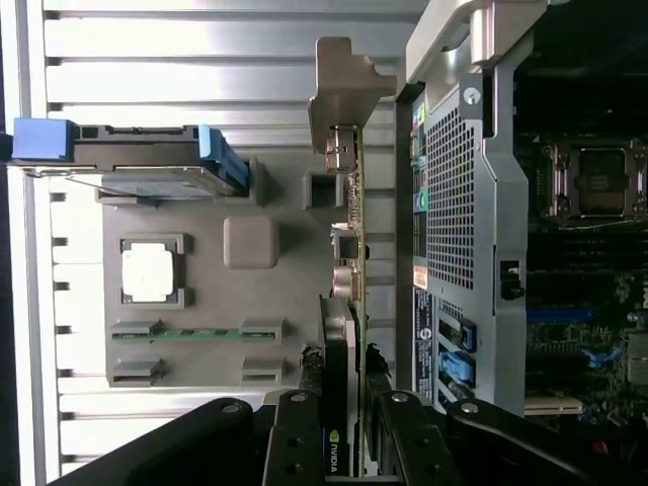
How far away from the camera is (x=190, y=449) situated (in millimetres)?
85

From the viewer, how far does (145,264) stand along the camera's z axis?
0.336m

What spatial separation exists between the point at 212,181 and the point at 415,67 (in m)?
0.165

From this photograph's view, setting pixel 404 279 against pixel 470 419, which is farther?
pixel 404 279

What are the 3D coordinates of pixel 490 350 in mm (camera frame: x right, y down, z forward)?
(85, 53, 202)

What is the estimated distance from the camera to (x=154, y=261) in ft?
1.103

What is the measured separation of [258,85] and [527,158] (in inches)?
9.68

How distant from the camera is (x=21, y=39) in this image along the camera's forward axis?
35.0 cm

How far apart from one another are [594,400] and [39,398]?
506 millimetres

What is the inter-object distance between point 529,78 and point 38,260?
1.512ft

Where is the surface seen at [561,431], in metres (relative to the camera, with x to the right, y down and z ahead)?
(0.214, 0.166, 0.354)

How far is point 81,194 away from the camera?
356 millimetres

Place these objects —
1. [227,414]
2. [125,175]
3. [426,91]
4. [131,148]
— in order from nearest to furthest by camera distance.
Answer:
[227,414] < [131,148] < [125,175] < [426,91]

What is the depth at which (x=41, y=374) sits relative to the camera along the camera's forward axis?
0.360 metres

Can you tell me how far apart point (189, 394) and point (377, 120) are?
30.2 centimetres

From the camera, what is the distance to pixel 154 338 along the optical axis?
0.326 metres

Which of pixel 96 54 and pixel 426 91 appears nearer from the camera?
pixel 426 91

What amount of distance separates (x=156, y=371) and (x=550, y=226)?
0.367 metres

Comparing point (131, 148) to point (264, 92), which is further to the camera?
point (264, 92)

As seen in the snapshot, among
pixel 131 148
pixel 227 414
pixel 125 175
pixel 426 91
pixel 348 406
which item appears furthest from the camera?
pixel 426 91

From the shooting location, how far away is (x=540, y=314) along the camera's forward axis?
35.0cm

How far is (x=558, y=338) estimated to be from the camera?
35.4 cm

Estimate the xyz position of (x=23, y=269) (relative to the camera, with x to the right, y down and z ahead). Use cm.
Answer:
(-26.9, 2.0, 35.4)
